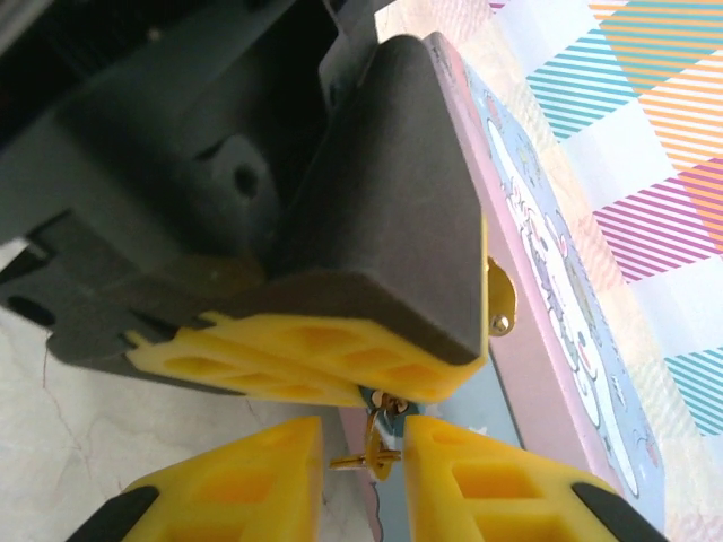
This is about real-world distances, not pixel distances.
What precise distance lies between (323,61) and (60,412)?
0.13 metres

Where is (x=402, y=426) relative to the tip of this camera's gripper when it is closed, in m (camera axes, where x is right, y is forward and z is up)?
(0.008, 0.002, 0.002)

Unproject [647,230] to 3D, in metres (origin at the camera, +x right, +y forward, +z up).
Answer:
(0.304, 0.458, 0.043)

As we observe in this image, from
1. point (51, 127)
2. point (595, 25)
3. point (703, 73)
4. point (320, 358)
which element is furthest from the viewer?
point (595, 25)

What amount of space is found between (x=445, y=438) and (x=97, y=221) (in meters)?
0.07

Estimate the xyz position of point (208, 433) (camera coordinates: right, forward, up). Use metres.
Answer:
(-0.051, 0.154, -0.056)

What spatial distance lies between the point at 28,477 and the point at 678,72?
0.55 m

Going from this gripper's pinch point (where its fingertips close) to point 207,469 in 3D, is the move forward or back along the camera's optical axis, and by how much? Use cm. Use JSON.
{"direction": "back", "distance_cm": 2.2}

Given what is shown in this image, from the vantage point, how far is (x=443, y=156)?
72 millimetres

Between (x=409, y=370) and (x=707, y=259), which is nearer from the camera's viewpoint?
(x=409, y=370)

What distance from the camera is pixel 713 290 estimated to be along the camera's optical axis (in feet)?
1.41

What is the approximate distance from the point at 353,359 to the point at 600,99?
1.689ft

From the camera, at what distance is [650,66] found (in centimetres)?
43.0

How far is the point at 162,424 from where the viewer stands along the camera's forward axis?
0.15 metres

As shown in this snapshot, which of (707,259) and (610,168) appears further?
(610,168)

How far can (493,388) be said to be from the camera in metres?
0.12

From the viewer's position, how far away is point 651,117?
0.44m

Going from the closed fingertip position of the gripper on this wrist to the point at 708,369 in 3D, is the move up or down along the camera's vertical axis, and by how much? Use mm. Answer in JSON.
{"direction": "down", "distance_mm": 64}

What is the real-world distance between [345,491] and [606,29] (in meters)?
0.50

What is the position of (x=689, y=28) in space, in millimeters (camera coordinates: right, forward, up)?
(306, 405, 224)

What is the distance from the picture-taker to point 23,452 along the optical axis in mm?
122

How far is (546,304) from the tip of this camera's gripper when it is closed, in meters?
0.07

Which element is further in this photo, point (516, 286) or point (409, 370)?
point (516, 286)

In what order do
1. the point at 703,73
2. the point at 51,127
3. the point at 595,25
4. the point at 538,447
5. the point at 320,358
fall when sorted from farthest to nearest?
the point at 595,25
the point at 703,73
the point at 538,447
the point at 320,358
the point at 51,127

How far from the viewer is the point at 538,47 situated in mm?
495

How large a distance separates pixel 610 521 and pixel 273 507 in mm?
44

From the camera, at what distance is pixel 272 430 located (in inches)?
3.30
